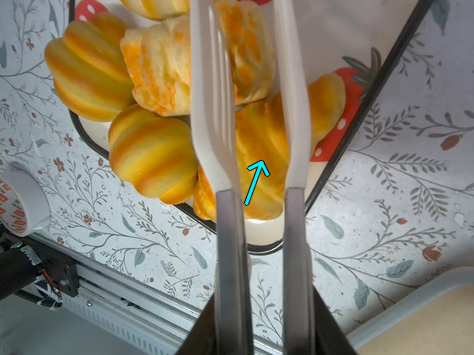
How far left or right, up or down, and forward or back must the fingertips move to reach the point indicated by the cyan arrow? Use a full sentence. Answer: The three-part move needed to put the fingertips on the point indicated by the cyan arrow is 0.2 in to the left, 1.4 in up and 2.4 in forward.
